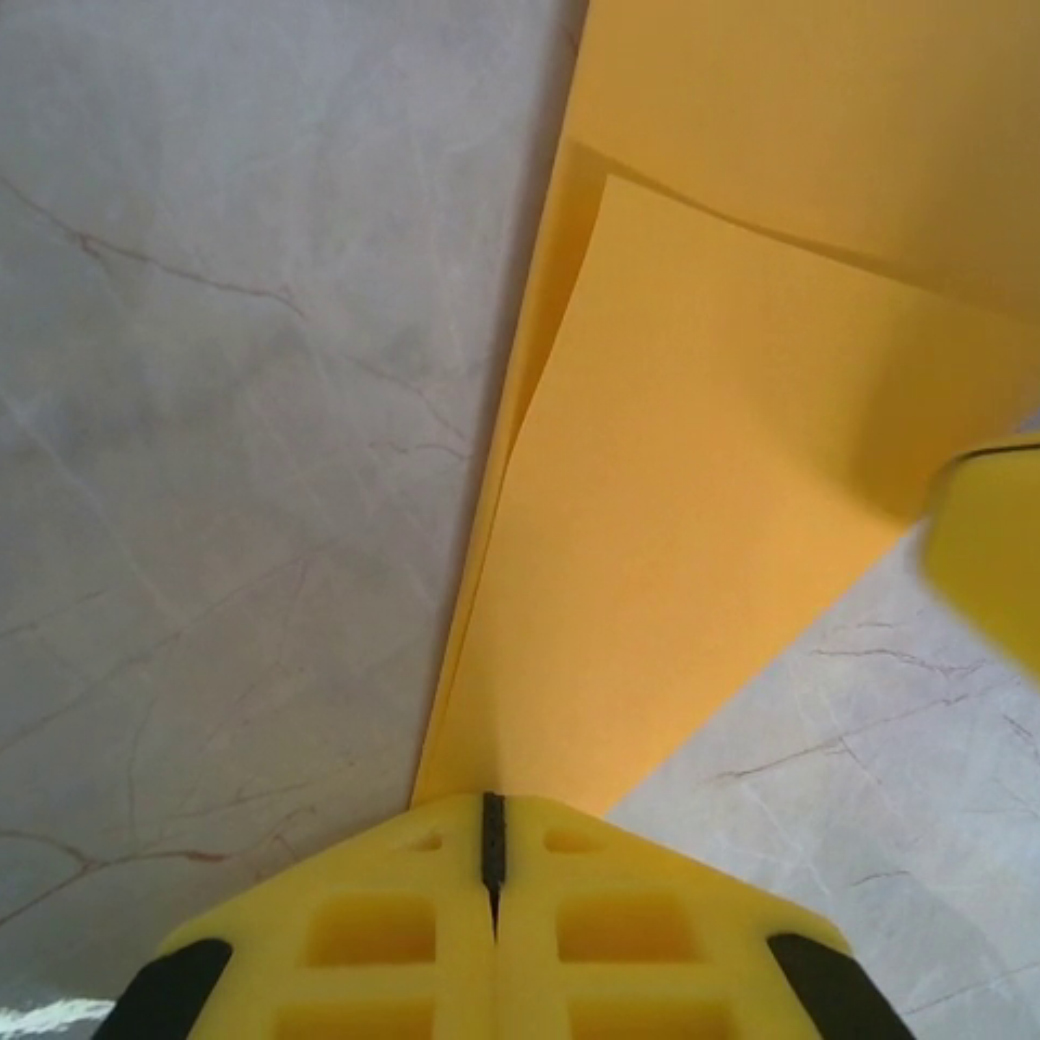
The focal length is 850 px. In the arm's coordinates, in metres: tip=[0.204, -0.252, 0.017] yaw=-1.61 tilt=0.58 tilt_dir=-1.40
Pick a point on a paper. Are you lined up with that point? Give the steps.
Paper: at (826, 254)
Spot straight below the gripper: (483, 832)
Error right in the picture ≈ 0.044 m
Error up in the picture ≈ 0.061 m
Picture right, in the arm's axes = (cos(yaw), sin(yaw)) = (cos(-1.61), sin(-1.61)) = (-0.039, -0.999)
Picture up, in the arm's axes = (-sin(yaw), cos(yaw)) = (0.999, -0.039)
Move = error right × picture right + error up × picture up = 0.044 × (-0.039, -0.999) + 0.061 × (0.999, -0.039) = (0.059, -0.046) m
New position = tip + move = (0.204, -0.252) + (0.059, -0.046) = (0.263, -0.298) m
Distance to move = √(0.059² + (-0.046)²) = 0.075 m
Lined up (within 0.02 m)? 0.075 ≥ 0.02, so no
